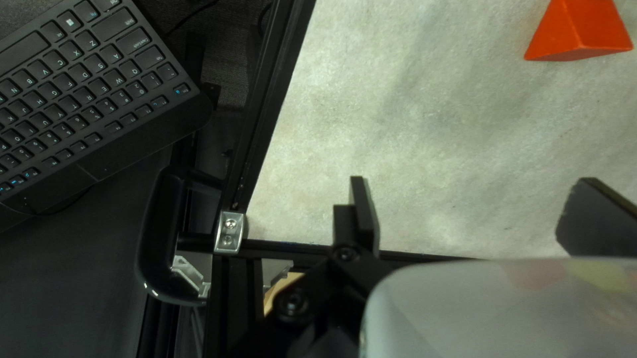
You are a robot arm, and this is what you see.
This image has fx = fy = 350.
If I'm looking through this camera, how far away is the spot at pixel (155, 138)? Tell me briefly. The spot at pixel (155, 138) sits about 41.4 cm away.
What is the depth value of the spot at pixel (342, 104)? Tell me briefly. That's 23.9 cm.
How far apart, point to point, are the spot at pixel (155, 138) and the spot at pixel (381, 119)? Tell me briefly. Estimated: 28.6 cm.
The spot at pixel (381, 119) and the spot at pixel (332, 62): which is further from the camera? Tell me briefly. Looks like the spot at pixel (381, 119).
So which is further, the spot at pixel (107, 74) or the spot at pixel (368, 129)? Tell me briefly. The spot at pixel (107, 74) is the more distant one.
